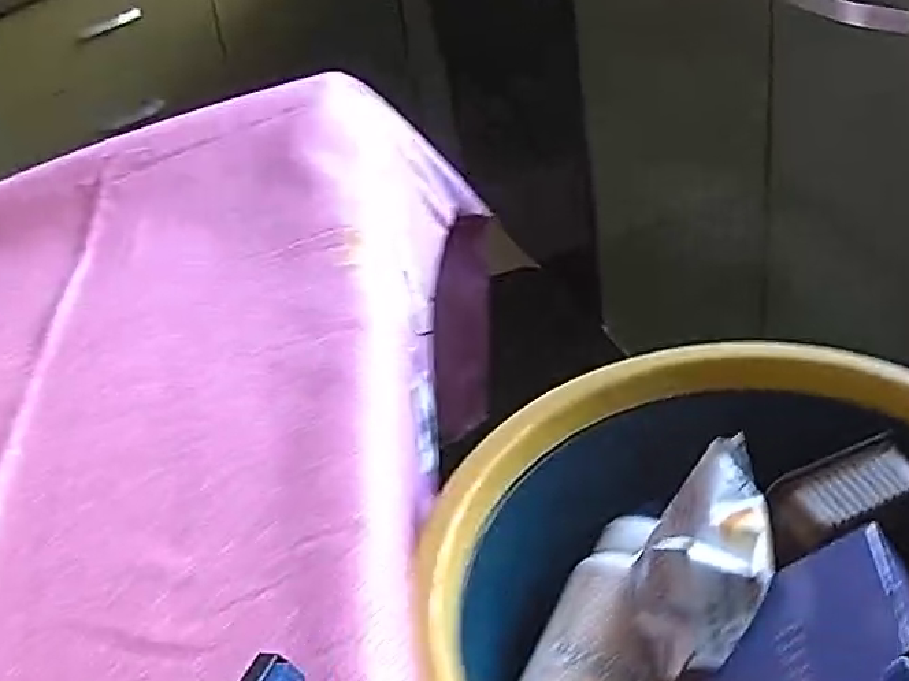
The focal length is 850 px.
Is it false that the silver snack wrapper seen at (700, 583) sits left of the photo's centre?
Answer: yes
If a spotlight crossed the photo starting at the right edge, would it light the silver snack wrapper seen at (700, 583) before or after lighting the centre?
Answer: before
